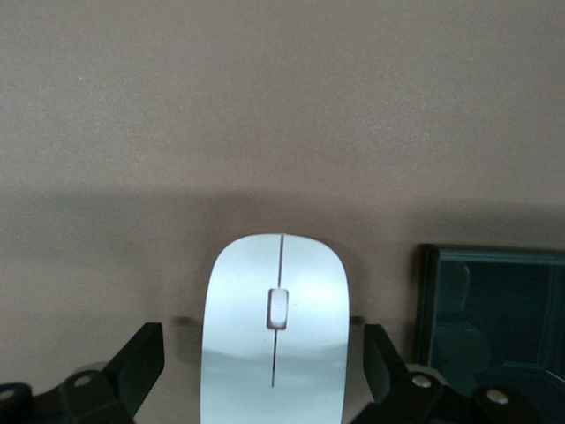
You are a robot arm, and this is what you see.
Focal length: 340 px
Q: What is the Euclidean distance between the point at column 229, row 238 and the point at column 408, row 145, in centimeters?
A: 8.5 cm
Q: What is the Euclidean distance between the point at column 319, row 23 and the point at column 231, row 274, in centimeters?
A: 10.6 cm
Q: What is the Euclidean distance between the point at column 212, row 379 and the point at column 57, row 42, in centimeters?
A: 14.9 cm
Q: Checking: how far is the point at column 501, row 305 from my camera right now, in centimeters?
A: 13.5 cm
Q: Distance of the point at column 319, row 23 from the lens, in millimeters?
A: 138 mm
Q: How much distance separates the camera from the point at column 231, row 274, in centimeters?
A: 12.9 cm
